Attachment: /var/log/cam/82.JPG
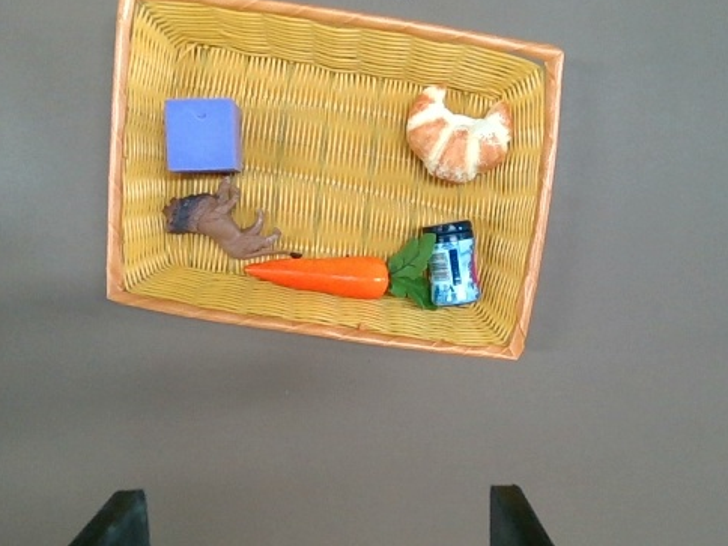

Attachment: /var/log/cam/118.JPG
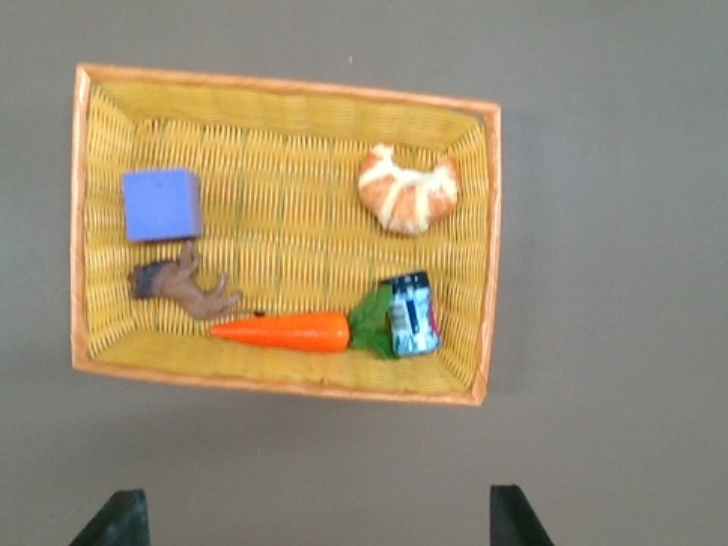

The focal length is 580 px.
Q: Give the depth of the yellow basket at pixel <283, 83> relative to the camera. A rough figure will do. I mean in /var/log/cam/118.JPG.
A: 532 mm
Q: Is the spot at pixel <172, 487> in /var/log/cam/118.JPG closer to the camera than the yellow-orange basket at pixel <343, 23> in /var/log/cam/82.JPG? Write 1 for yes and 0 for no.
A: 0
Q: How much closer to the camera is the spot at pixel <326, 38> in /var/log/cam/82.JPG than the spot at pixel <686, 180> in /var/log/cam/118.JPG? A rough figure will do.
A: 86 mm
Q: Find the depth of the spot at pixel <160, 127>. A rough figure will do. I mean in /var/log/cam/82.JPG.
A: 561 mm
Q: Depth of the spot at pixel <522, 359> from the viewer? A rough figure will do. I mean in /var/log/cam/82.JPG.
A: 612 mm
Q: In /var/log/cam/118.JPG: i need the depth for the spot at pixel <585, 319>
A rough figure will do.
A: 617 mm
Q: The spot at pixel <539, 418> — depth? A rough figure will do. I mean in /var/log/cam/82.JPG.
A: 619 mm
